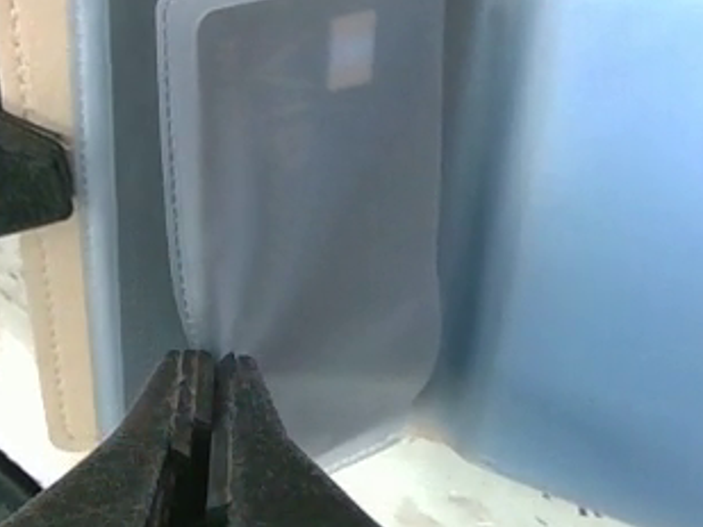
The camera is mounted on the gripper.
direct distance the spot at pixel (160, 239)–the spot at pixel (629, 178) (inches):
2.9
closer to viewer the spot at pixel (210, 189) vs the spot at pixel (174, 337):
spot at pixel (210, 189)
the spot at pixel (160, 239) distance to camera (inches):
5.9
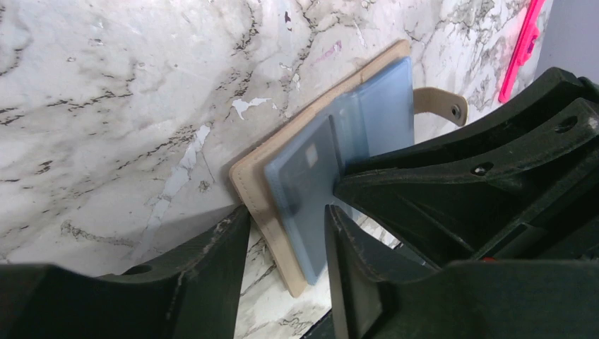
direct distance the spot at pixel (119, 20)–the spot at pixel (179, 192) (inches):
2.5
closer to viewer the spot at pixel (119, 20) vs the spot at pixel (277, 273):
spot at pixel (119, 20)
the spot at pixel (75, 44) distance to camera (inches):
3.5
